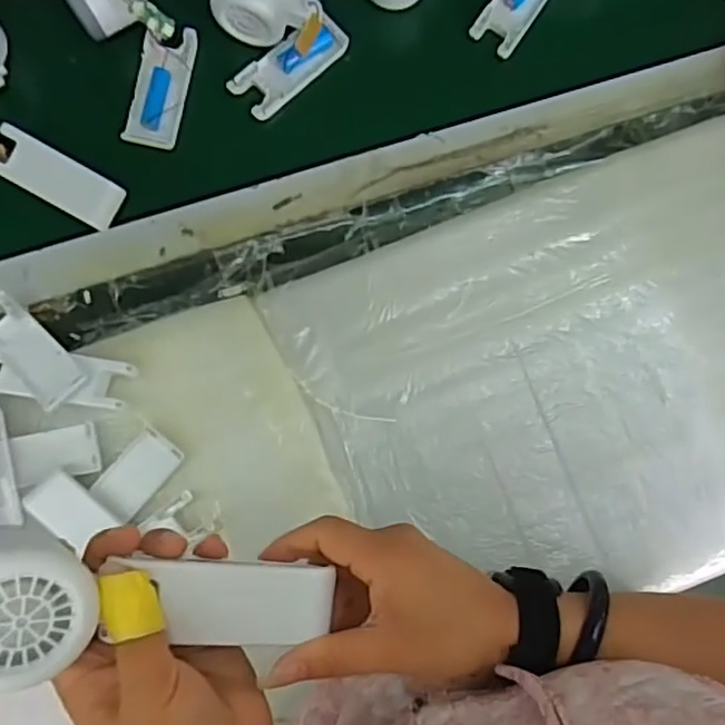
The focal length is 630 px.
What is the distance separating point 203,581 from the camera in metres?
0.300

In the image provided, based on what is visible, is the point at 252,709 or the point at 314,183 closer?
the point at 252,709

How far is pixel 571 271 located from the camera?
0.537 meters

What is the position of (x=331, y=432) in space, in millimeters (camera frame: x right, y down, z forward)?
(-24, 61, 529)

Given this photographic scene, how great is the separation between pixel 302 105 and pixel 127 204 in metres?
0.183

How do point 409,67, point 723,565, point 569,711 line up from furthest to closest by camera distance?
point 409,67
point 723,565
point 569,711

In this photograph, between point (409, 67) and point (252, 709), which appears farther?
point (409, 67)

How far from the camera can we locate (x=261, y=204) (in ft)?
1.864

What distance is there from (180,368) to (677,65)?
20.04 inches

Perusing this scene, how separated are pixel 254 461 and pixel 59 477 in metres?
0.142

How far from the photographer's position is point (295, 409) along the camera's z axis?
0.531 metres

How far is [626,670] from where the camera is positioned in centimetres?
25.3

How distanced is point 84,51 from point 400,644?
546 millimetres

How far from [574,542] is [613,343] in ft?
0.574

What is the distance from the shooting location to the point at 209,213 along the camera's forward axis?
0.568 meters

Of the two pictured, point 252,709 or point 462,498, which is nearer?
point 252,709

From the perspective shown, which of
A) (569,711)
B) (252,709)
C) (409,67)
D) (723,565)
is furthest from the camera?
(409,67)

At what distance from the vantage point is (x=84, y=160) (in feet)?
1.882

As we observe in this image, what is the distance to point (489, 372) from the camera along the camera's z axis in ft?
1.750

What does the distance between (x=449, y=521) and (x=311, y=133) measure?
382mm

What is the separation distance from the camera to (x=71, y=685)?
0.940ft

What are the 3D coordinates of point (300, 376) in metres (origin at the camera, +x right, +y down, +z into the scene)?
(-0.049, 0.015, 0.535)

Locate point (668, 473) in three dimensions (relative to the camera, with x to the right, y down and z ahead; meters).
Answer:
(0.265, 0.097, 0.509)
